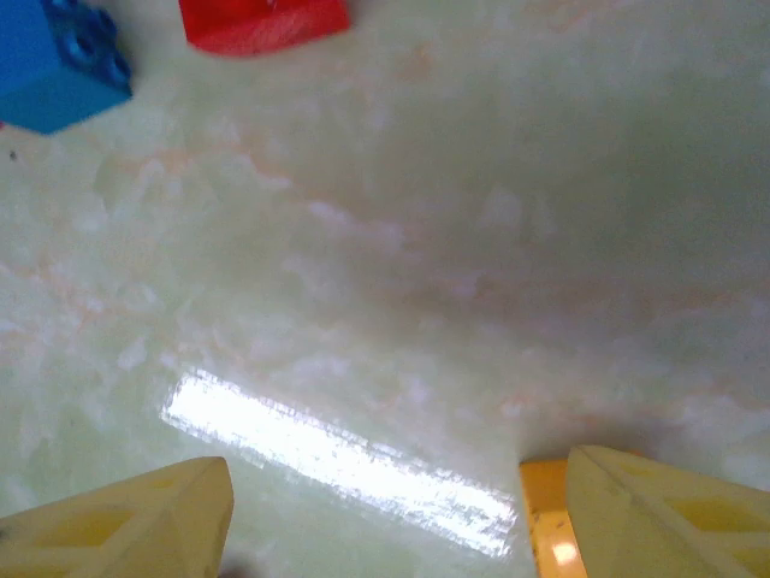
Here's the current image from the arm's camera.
Image up/down needed from the gripper axis for the orange brick at <544, 518> = down
fingers to the orange brick at <544, 518> forward along the gripper's pointing direction (metres) = 0.021
the orange brick at <544, 518> horizontal side vs hand = right
